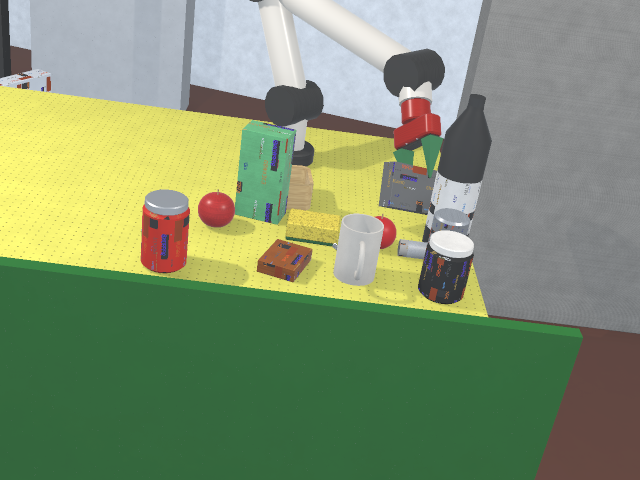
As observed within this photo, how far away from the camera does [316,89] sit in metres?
1.876

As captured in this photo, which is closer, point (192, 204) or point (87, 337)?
point (87, 337)

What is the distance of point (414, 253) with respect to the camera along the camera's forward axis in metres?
1.578

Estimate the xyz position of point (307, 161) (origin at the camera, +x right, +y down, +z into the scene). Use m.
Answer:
(-0.029, -0.181, 1.908)

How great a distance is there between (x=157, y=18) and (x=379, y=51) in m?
2.576

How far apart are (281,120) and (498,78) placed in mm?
1039

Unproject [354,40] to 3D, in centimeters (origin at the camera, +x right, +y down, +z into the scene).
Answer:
(7.3, -42.5, 176.1)

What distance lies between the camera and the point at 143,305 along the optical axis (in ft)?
3.328

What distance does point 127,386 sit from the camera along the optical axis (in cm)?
107.3

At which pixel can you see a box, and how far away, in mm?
[264,171], 1599 mm

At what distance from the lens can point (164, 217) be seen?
137.1cm

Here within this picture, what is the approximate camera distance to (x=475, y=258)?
9.620ft

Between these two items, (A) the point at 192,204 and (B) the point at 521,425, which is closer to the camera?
(B) the point at 521,425

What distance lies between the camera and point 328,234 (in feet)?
5.187

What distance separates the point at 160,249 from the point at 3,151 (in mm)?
592

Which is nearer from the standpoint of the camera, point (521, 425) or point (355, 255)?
point (521, 425)

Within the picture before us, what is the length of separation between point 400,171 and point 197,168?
46.8 centimetres

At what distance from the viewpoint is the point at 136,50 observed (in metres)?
4.131
